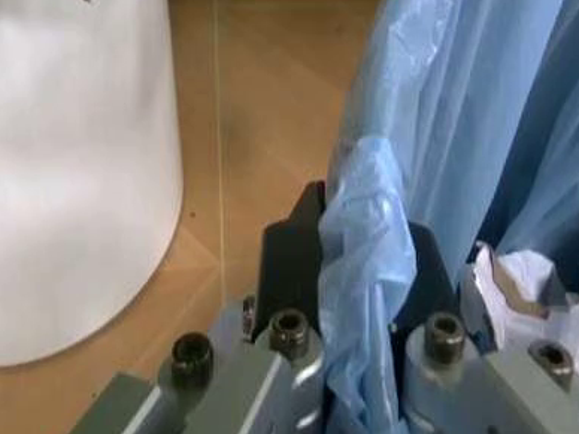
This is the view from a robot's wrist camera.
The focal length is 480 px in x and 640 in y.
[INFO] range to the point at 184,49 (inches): 29.0
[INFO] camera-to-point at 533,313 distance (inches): 8.2
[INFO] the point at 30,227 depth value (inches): 15.4
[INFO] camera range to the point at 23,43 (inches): 12.1
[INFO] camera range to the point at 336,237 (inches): 4.0
